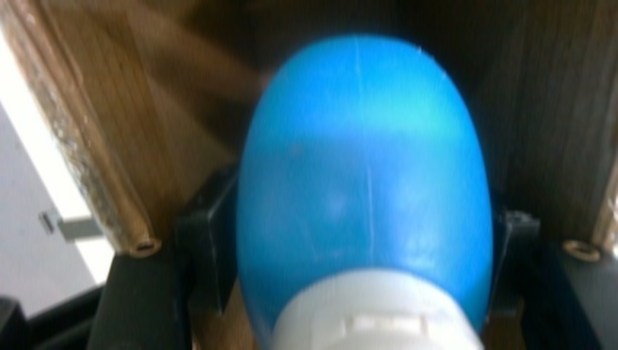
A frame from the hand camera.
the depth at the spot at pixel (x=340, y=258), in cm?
6.5
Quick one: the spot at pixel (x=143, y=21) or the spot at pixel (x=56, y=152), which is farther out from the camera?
spot at pixel (x=56, y=152)
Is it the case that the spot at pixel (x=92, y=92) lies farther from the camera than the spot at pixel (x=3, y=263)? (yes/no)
No.
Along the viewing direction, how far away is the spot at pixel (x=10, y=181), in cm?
30.4
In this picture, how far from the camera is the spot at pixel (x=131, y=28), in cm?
7.4
